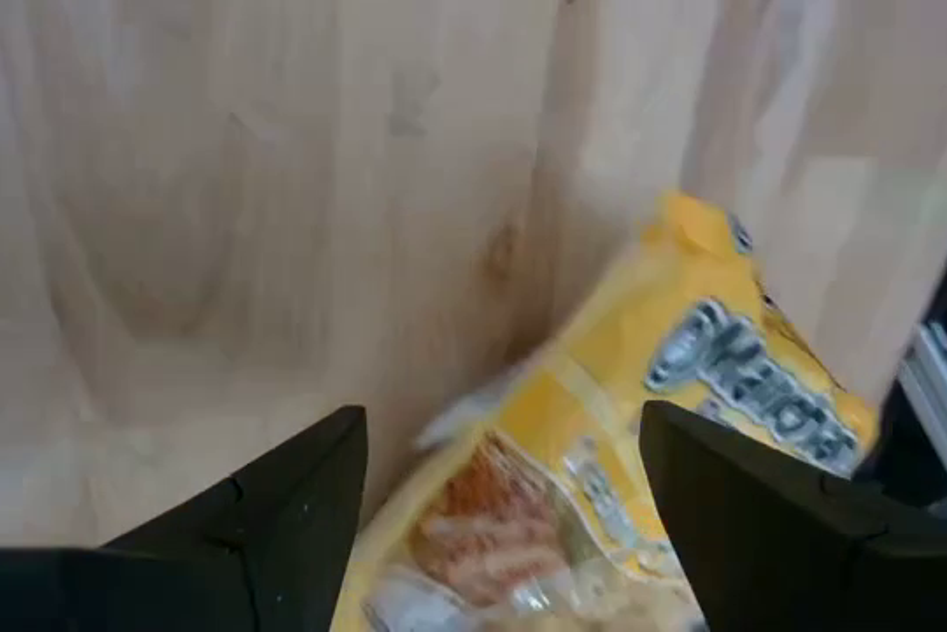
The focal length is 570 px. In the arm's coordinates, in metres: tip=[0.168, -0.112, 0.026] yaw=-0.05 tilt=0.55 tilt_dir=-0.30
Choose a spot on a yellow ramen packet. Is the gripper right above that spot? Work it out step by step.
Yellow ramen packet: pixel (516, 541)
Where the gripper would land: (423, 351)
Error right in the picture ≈ 0.001 m
Error up in the picture ≈ -0.028 m
Picture right, in the arm's axes = (cos(yaw), sin(yaw)) = (cos(-0.05), sin(-0.05)) = (0.999, -0.050)
Picture up, in the arm's axes = (-sin(yaw), cos(yaw)) = (0.050, 0.999)
Move = error right * picture right + error up * picture up = 0.001 * (0.999, -0.050) + (-0.028) * (0.050, 0.999) = (0.000, -0.028) m
New position = tip + move = (0.168, -0.112) + (0.000, -0.028) = (0.168, -0.140) m
Length of the move = sqrt(0.000^2 + (-0.028)^2) = 0.028 m
Lined up (within 0.02 m)? 0.028 >= 0.02, so no
